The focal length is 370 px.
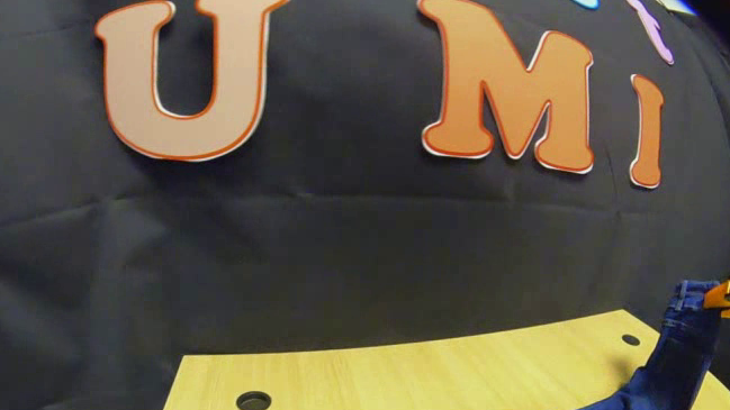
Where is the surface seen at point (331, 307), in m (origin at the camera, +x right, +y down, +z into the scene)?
(-0.053, 0.193, 0.577)

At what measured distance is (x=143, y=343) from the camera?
0.491 metres

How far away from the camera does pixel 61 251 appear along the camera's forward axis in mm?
413

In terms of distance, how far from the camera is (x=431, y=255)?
0.590 meters

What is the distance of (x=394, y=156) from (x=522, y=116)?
248 mm

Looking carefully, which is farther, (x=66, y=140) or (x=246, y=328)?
(x=246, y=328)

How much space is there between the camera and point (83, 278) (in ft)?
1.429

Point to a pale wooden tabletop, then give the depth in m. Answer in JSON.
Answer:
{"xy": [450, 388], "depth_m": 0.493}

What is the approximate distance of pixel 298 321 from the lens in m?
0.572

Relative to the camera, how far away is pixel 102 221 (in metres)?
0.454

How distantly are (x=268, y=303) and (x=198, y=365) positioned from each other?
18.4 centimetres

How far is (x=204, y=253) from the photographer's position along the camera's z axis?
51.9cm

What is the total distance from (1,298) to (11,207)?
0.175 meters

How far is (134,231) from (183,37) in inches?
14.24

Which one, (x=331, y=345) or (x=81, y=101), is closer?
(x=81, y=101)

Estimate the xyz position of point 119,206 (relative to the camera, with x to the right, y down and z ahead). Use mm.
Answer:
(-373, -15, 466)

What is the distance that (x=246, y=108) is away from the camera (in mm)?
467
